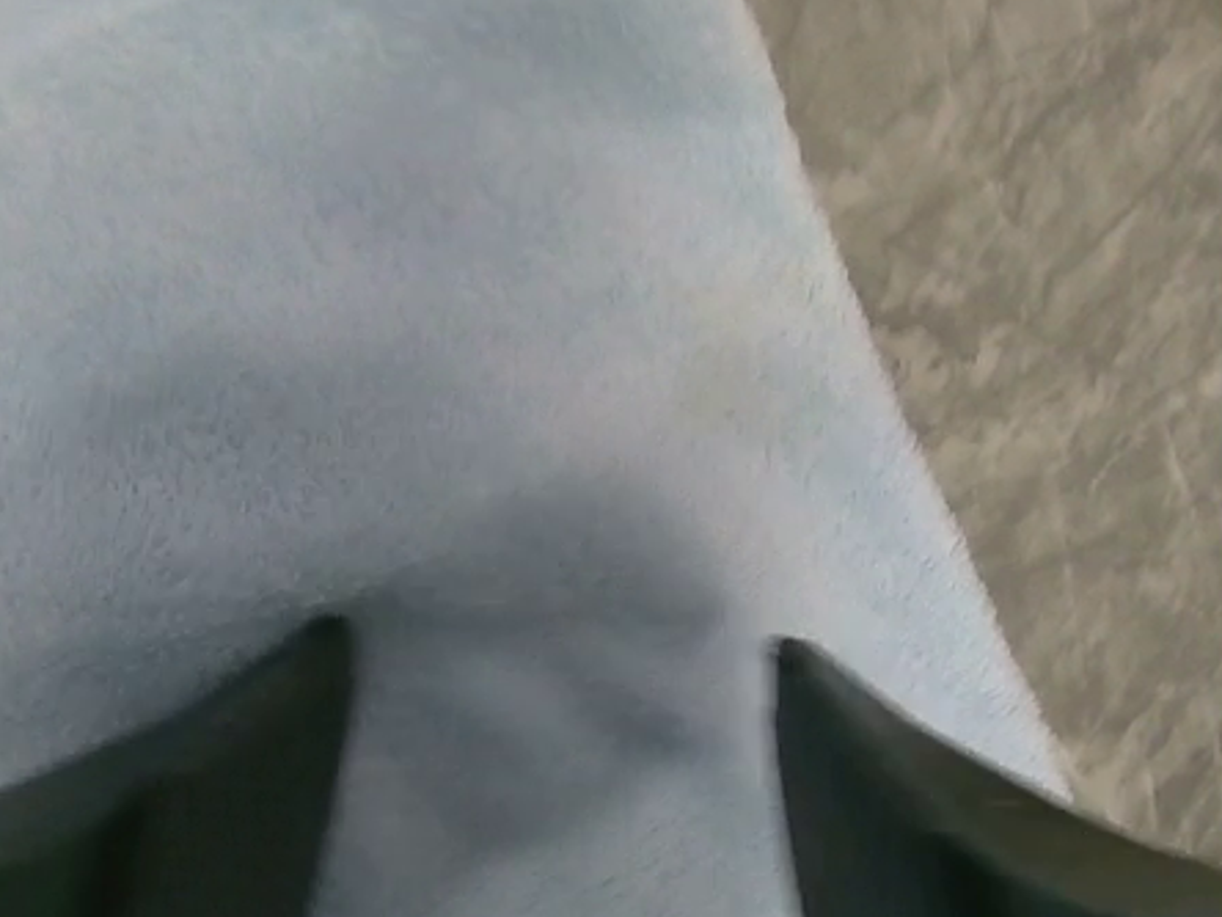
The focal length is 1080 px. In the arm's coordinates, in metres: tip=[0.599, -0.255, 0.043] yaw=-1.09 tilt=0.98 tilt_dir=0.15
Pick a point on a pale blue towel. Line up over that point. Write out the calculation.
Pale blue towel: pixel (238, 249)
Spot straight below the gripper: (507, 646)
Gap right in the image ≈ -0.042 m
Gap up in the image ≈ 0.055 m
Image right, in the arm's axes = (cos(yaw), sin(yaw)) = (cos(-1.09), sin(-1.09)) = (0.462, -0.887)
Image up, in the arm's axes = (-sin(yaw), cos(yaw)) = (0.887, 0.462)
Move = gap right × image right + gap up × image up = -0.042 × (0.462, -0.887) + 0.055 × (0.887, 0.462) = (0.029, 0.063) m
New position = tip + move = (0.599, -0.255) + (0.029, 0.063) = (0.628, -0.192) m
Distance to move = √(0.029² + 0.063²) = 0.069 m
Lined up already (within 0.02 m)? 0.069 ≥ 0.02, so no
